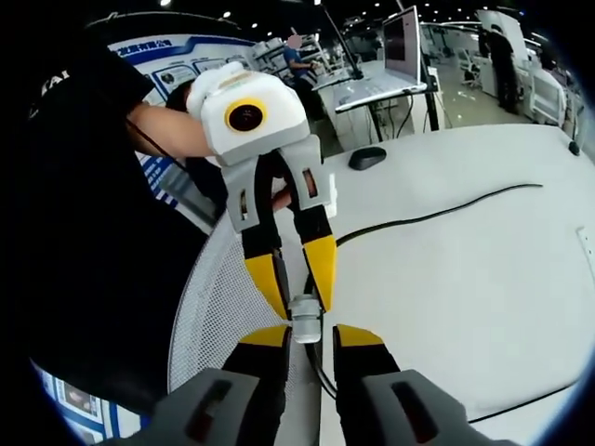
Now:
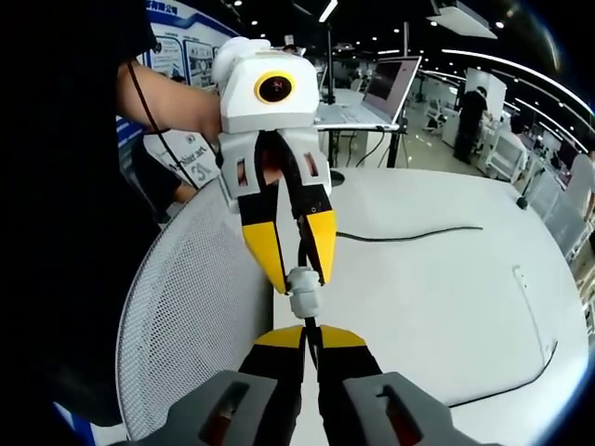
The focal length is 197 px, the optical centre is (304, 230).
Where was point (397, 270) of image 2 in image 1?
[448, 248]
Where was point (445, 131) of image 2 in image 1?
[483, 81]
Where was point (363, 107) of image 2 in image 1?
[386, 74]
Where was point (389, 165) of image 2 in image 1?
[433, 128]
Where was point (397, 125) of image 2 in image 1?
[425, 84]
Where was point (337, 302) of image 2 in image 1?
[383, 290]
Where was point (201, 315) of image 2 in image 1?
[247, 314]
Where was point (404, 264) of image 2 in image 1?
[456, 240]
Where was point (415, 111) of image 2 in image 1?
[448, 67]
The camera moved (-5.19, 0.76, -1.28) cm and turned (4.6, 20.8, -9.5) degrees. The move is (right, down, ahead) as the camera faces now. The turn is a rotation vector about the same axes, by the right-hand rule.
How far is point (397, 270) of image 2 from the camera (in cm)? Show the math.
Same point in image 1: (448, 248)
Lens distortion: too large to triangulate
Depth by eye ≈ 32.0 cm
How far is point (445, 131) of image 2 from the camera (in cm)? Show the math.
Same point in image 1: (483, 81)
Lens distortion: too large to triangulate
Depth by eye ≈ 289.8 cm
